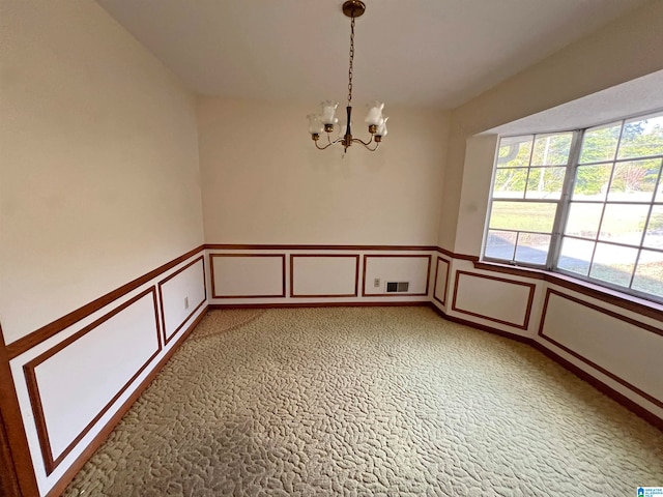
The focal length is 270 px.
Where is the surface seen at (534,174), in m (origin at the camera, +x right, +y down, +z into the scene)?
(2.15, -0.79, 2.88)

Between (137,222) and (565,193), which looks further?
(565,193)

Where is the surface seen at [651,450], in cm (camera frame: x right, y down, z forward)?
(202, 128, 171)

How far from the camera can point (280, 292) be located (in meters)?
3.64

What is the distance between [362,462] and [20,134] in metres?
2.39

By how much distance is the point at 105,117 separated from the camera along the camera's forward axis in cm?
170

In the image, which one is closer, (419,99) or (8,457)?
(8,457)

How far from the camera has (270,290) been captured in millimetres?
3617

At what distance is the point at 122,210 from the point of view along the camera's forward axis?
186cm

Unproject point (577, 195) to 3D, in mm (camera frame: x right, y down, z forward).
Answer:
(2418, -524, 2664)

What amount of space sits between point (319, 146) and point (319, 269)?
1.57 meters

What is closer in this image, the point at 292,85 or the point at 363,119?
the point at 292,85

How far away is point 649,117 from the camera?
2139 mm

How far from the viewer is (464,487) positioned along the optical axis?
1484mm

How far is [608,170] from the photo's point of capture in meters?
2.42

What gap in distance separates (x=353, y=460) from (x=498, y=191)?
9.79ft

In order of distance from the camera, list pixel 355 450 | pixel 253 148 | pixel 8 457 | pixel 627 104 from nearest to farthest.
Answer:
1. pixel 8 457
2. pixel 355 450
3. pixel 627 104
4. pixel 253 148

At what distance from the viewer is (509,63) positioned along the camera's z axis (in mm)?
2223

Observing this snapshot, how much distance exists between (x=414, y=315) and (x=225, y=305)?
250cm

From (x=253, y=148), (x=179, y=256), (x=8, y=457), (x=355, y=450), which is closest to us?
(x=8, y=457)

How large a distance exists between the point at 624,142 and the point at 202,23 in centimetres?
343

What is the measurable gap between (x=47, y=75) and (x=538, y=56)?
315 cm

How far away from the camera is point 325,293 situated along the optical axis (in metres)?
3.72
